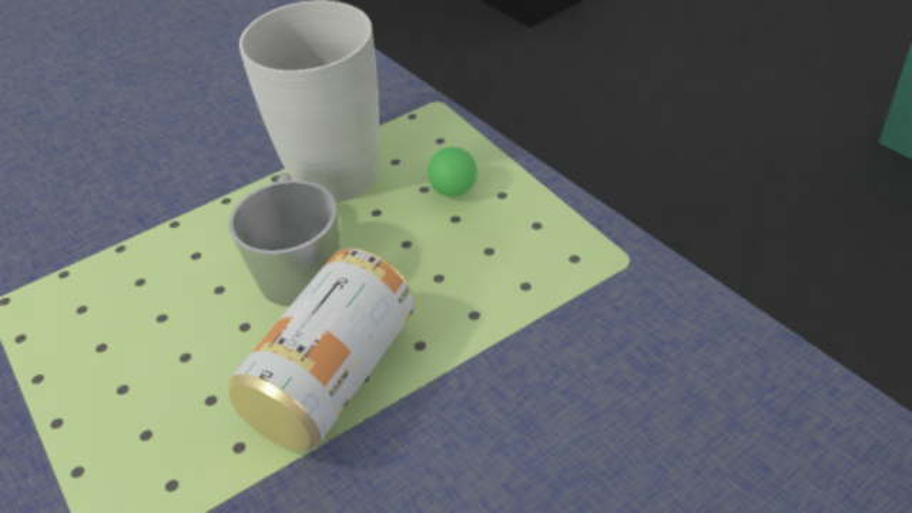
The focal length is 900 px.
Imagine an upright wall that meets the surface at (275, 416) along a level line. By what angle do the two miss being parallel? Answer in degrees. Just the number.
0
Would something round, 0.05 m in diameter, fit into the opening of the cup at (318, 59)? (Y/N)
Y
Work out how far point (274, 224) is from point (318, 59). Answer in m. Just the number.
0.15
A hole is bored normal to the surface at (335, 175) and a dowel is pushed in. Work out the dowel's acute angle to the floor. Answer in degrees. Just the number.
9
